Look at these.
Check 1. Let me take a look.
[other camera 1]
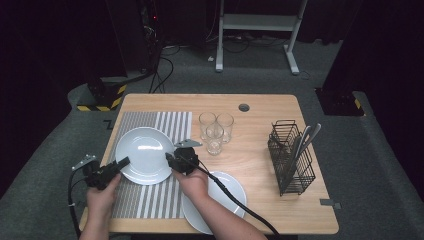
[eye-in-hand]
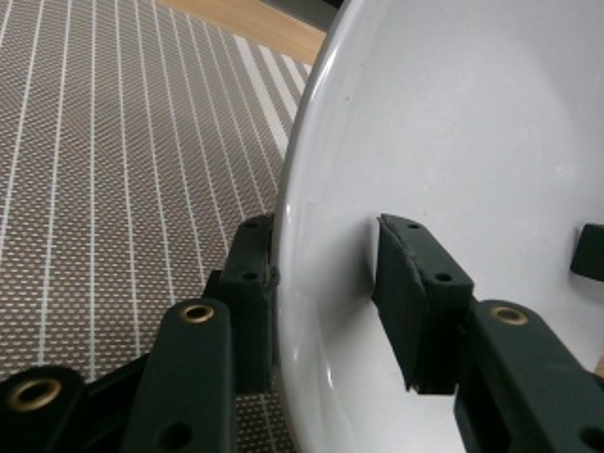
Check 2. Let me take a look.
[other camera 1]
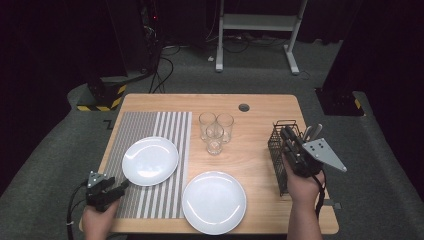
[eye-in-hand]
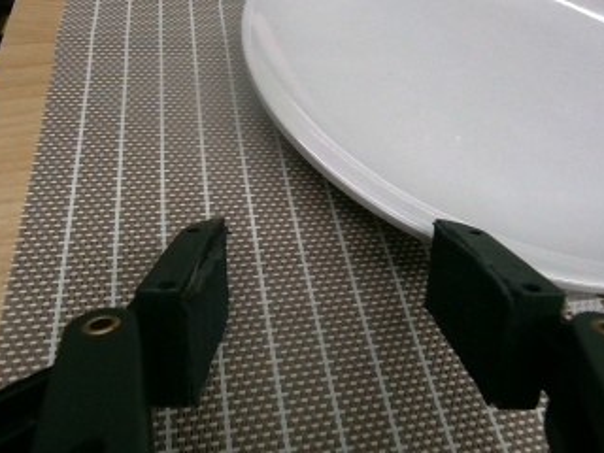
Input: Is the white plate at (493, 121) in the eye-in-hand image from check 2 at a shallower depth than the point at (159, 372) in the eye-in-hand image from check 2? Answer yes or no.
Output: No
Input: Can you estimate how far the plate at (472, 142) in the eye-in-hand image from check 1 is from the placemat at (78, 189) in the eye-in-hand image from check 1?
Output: approx 14.0 cm
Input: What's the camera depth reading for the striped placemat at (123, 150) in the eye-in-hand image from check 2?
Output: Looks like 13.0 cm.
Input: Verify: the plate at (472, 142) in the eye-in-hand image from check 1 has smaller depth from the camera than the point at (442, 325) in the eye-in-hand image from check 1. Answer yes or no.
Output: No
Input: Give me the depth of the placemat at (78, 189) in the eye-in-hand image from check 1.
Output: I'd say 15.0 cm.
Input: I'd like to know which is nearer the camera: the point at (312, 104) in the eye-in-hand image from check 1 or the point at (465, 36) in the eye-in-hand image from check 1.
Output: Going with the point at (312, 104) in the eye-in-hand image from check 1.
